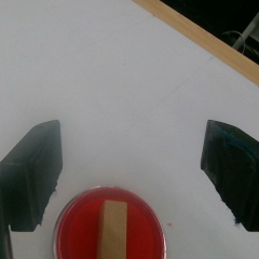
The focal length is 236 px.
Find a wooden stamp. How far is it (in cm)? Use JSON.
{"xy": [113, 229], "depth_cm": 14.2}
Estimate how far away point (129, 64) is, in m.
0.30
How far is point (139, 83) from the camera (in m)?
0.28
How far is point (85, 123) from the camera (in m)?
0.23
